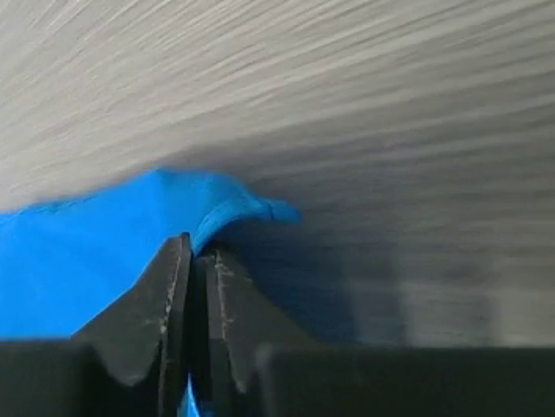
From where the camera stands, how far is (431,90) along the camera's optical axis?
14.2 centimetres

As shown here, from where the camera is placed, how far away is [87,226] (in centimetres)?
28.6

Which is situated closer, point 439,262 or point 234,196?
point 439,262

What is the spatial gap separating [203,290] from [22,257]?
0.946ft

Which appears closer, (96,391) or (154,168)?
(96,391)

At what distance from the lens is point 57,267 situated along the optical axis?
1.072 ft

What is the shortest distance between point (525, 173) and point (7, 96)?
0.356 metres

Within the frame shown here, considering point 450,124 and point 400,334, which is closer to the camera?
point 450,124

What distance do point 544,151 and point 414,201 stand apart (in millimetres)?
33

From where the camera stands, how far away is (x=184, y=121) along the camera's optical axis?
224 mm

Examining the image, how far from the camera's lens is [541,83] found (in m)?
0.123

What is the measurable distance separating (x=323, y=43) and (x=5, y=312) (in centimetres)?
34.7

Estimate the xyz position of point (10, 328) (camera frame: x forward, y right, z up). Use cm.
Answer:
(41.4, -18.6, -8.4)

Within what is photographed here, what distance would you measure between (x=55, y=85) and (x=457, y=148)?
24.6 centimetres

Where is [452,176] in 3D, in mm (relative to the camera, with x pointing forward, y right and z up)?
(141, 39, 7)

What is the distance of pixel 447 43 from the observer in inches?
5.39

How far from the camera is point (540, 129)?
0.125 metres

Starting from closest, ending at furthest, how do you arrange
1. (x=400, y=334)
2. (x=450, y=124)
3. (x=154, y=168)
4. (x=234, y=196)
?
(x=450, y=124) → (x=400, y=334) → (x=234, y=196) → (x=154, y=168)

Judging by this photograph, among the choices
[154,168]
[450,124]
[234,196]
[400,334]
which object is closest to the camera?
[450,124]

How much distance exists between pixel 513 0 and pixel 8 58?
340mm

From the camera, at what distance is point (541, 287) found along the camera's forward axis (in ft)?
0.426

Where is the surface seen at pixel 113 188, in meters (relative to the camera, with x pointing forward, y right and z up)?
(0.265, -0.072, 0.009)

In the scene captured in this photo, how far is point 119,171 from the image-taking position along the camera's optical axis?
0.271 m
